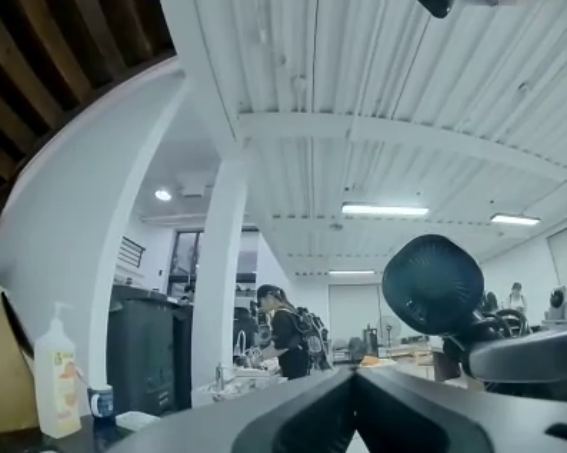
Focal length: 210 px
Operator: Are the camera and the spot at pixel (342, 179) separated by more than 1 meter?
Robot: yes
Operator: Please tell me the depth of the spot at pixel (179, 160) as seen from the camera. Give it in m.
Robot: Approximately 5.57 meters.
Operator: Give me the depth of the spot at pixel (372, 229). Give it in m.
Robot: Depth: 3.63 meters.
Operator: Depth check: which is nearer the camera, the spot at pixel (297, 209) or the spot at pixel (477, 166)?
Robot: The spot at pixel (477, 166) is the nearer one.
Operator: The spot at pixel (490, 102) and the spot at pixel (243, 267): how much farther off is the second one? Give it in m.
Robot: Just about 5.57 meters.
